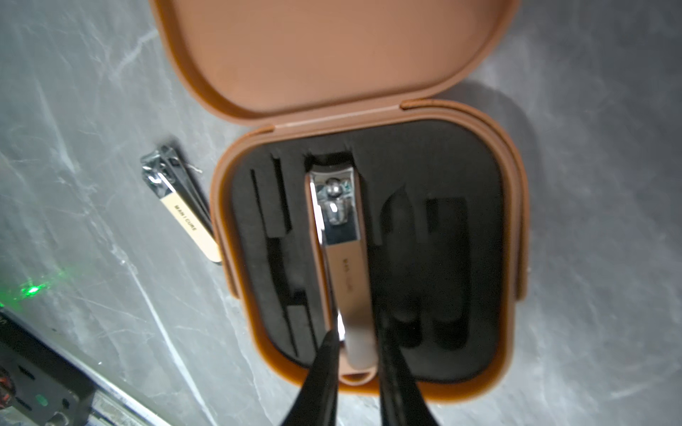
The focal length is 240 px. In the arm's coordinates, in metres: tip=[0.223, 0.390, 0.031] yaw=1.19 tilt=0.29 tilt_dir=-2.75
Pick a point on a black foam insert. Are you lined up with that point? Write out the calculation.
Black foam insert: at (443, 240)
Where the gripper would land: (345, 346)
Offset right in the picture ≈ 0.033 m
Offset up in the picture ≈ 0.042 m
Picture right, in the arm's axes = (cos(yaw), sin(yaw)) = (cos(1.19), sin(1.19)) = (0.372, 0.928)
Picture up, in the arm's axes = (-sin(yaw), cos(yaw)) = (-0.928, 0.372)
Move = offset right × picture right + offset up × picture up = 0.033 × (0.372, 0.928) + 0.042 × (-0.928, 0.372) = (-0.027, 0.046) m
Goal = tip + move = (0.223, 0.390) + (-0.027, 0.046) = (0.196, 0.436) m
Distance to move = √((-0.027)² + 0.046²) = 0.053 m
Lined up (within 0.02 m)? 0.053 ≥ 0.02, so no
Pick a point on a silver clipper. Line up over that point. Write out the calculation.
Silver clipper: at (343, 236)
Where the gripper would land: (345, 346)
Offset right in the picture ≈ -0.001 m
Offset up in the picture ≈ 0.044 m
Picture right, in the arm's axes = (cos(yaw), sin(yaw)) = (cos(1.19), sin(1.19)) = (0.372, 0.928)
Picture up, in the arm's axes = (-sin(yaw), cos(yaw)) = (-0.928, 0.372)
Move = offset right × picture right + offset up × picture up = -0.001 × (0.372, 0.928) + 0.044 × (-0.928, 0.372) = (-0.041, 0.015) m
Goal = tip + move = (0.223, 0.390) + (-0.041, 0.015) = (0.182, 0.405) m
Distance to move = √((-0.041)² + 0.015²) = 0.044 m
Lined up before the move (within 0.02 m)? 0.044 ≥ 0.02, so no
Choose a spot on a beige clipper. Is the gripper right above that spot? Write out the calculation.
Beige clipper: at (189, 220)
Where the gripper would land: (345, 346)
Offset right in the picture ≈ -0.079 m
Offset up in the picture ≈ 0.039 m
Picture right, in the arm's axes = (cos(yaw), sin(yaw)) = (cos(1.19), sin(1.19)) = (0.372, 0.928)
Picture up, in the arm's axes = (-sin(yaw), cos(yaw)) = (-0.928, 0.372)
Move = offset right × picture right + offset up × picture up = -0.079 × (0.372, 0.928) + 0.039 × (-0.928, 0.372) = (-0.066, -0.059) m
Goal = tip + move = (0.223, 0.390) + (-0.066, -0.059) = (0.157, 0.331) m
Distance to move = √((-0.066)² + (-0.059)²) = 0.089 m
Lined up (within 0.02 m)? 0.089 ≥ 0.02, so no
